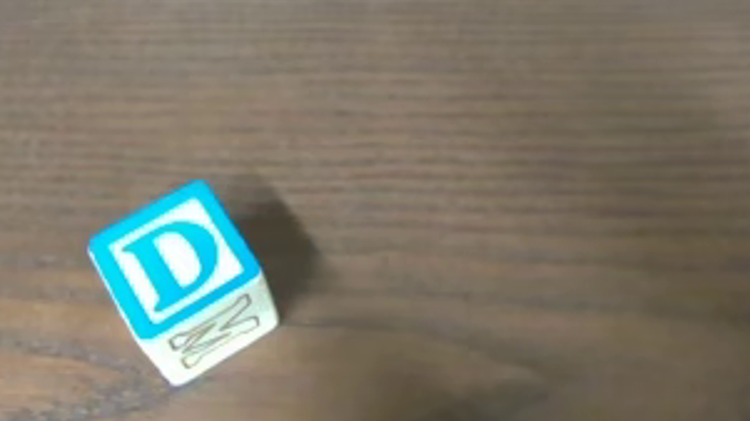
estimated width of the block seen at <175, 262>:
3.0 cm.
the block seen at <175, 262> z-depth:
17.7 cm.
